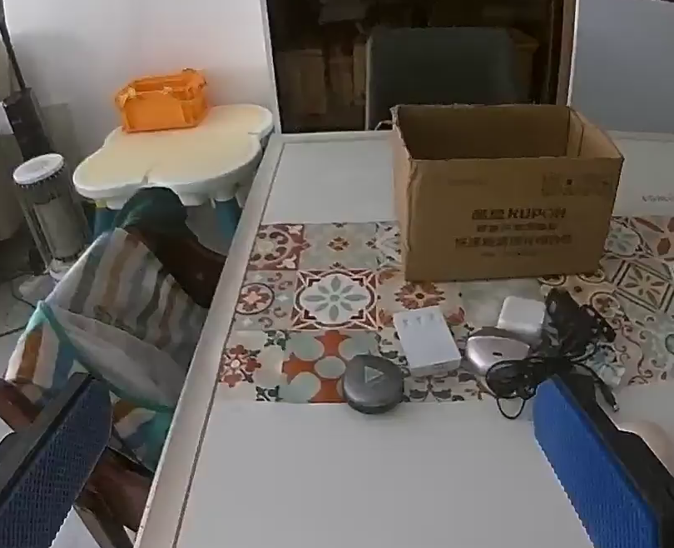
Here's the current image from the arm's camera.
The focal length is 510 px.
1. Which one's further back, the spot at pixel (128, 326) or the dark round disc near (370, 383)?
Options: the spot at pixel (128, 326) | the dark round disc near (370, 383)
the spot at pixel (128, 326)
2. Could you tell me how far apart the silver mouse near (494, 349) and the dark round disc near (370, 383) really are?
Options: 29 mm | 116 mm | 46 mm | 73 mm
116 mm
3. From where this photo was taken, how far away is the silver mouse near (494, 349)?
Options: 441 mm | 283 mm
441 mm
4. How far is the white flat box near (427, 342) away from the striped chair near (116, 322)?
Options: 89 mm | 172 mm | 333 mm
333 mm
5. I want to know how far the open cardboard box near (503, 198) is from the camera.
Options: 270 mm | 482 mm | 1535 mm | 860 mm
482 mm
6. Along the viewing direction, how far away is the white charger near (521, 313)?
Options: 225 mm | 469 mm | 108 mm
469 mm
